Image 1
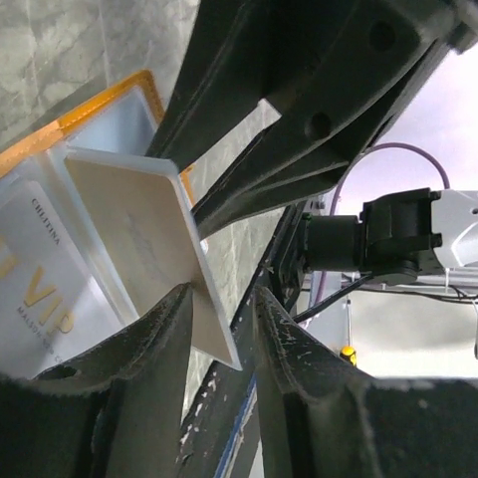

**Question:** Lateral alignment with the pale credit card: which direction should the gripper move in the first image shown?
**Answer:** left

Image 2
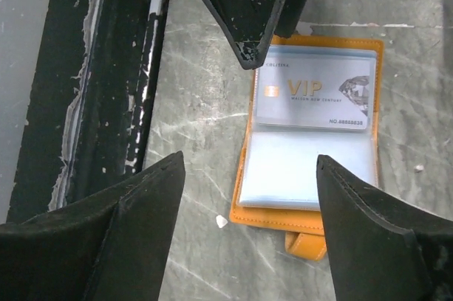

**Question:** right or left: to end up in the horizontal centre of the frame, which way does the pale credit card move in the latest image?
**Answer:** left

